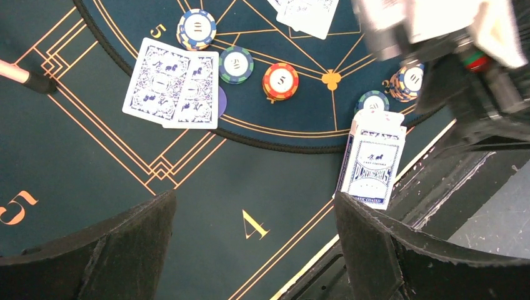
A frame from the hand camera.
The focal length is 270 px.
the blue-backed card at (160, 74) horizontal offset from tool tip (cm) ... 11 to the left
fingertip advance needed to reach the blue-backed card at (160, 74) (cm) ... 19
